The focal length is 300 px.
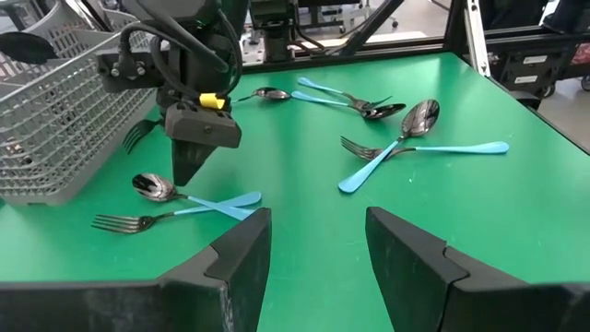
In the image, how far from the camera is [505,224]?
281 millimetres

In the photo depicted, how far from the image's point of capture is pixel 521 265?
0.250m

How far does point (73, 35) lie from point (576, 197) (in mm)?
702

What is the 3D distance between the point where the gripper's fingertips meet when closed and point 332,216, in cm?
20.4

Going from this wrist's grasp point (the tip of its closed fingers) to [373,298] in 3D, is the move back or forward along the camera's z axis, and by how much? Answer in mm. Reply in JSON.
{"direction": "forward", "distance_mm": 131}

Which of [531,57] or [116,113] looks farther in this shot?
[531,57]

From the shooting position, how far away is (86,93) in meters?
0.383

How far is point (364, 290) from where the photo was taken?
0.808ft

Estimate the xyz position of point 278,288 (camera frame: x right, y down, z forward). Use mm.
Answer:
(-16, 101, 254)

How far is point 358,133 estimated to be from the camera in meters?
0.420

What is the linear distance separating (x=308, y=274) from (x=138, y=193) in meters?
0.218

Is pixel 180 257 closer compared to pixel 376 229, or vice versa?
pixel 376 229

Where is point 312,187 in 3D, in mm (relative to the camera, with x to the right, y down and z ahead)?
(18, 21, 344)

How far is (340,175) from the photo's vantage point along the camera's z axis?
35.5 cm

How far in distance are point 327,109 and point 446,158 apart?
194 mm

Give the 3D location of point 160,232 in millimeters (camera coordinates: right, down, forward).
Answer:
(-143, 67, 312)

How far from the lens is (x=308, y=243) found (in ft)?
0.939

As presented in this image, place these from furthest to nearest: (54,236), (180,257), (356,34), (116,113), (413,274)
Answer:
(356,34), (116,113), (54,236), (180,257), (413,274)

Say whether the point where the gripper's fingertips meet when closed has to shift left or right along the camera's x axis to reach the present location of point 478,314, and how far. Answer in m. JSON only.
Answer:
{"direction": "right", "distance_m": 0.022}

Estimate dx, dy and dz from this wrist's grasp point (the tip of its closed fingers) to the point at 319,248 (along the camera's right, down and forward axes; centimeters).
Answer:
(1.1, 5.5, 17.1)

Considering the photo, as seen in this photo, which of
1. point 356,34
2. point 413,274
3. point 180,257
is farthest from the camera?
point 356,34

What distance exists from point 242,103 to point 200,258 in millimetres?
475

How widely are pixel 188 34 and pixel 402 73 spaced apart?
0.440 m

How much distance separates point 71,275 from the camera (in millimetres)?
280

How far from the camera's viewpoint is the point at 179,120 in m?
0.217

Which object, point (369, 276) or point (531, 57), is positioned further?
point (531, 57)

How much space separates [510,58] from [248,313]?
2.457ft
